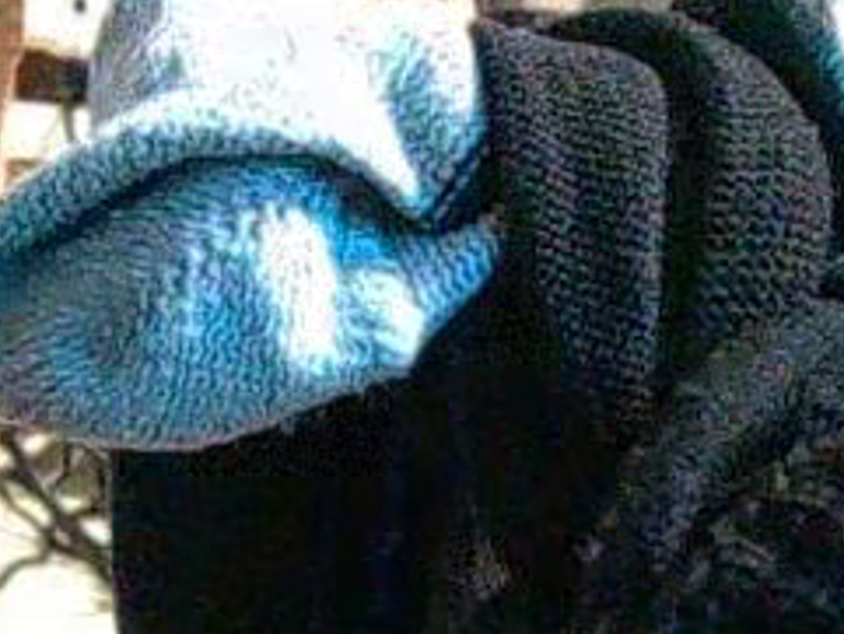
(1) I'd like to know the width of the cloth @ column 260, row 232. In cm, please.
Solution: 2.0
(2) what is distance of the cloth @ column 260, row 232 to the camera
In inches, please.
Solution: 3.0
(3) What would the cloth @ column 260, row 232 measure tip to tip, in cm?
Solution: 3.1
